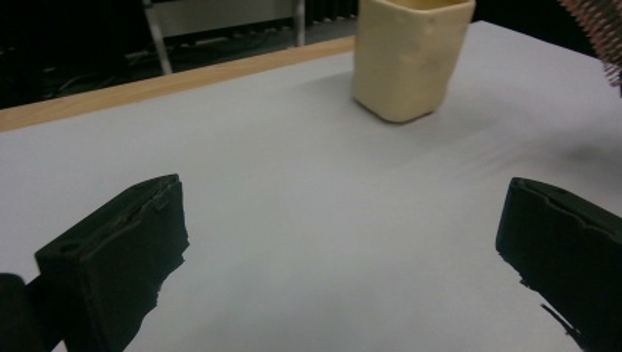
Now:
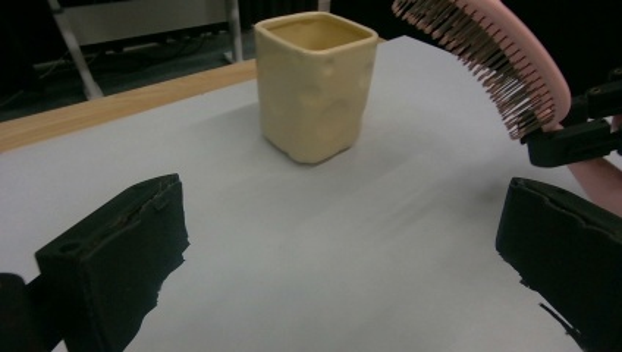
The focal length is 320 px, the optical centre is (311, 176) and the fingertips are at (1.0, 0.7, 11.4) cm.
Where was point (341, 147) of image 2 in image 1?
[426, 110]
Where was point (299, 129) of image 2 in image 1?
[394, 87]
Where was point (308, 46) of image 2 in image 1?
[413, 6]
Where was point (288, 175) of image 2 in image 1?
[374, 132]
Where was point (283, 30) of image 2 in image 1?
out of view
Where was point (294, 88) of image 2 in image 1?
[395, 46]
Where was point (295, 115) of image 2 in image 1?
[392, 72]
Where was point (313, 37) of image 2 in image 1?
[414, 2]
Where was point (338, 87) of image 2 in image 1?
[434, 46]
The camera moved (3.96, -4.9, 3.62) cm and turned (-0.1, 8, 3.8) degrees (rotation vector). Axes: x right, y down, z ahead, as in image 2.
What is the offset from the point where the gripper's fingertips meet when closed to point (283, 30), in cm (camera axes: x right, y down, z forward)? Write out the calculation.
Same point in image 1: out of view, so can't triangulate
Depth by eye: about 28.5 cm
Right of the camera: about -2.4 cm
Down from the camera: about -13.2 cm
From the fingertips = (right, down, depth) - fingertips = (-2.4, -13.2, 28.5) - (1.0, 0.7, 11.4) = (-3.4, -13.9, 17.1) cm
Between the fingers? no
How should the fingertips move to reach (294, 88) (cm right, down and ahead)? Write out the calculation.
Same point in image 1: (395, 46)
Lens distortion: small
Without the rotation = (395, 46) rotated by (0.1, -8, -3.8) degrees = (340, 45)
Parallax in x = 340 - 294 = 46 px
Pixels from centre = 340 - 311 = 29 px
Depth = (focal length * move right - pixels from centre * move ahead) / parallax = (320 * 3.96 - 29 * 3.62) / 46 = (1267.2 - 104.98) / 46 = 1162.22 / 46 = 25.3 cm
Right of the camera = (x - centre x) * depth / focal length = (294 - 311) * 25.3 / 320 = -1.3 cm
Down from the camera = (y - centre y) * depth / focal length = (88 - 176) * 25.3 / 320 = -7.0 cm
From the fingertips = (right, down, depth) - fingertips = (-1.3, -7.0, 25.3) - (1.0, 0.7, 11.4) = (-2.3, -7.7, 13.9) cm
Between the fingers? no
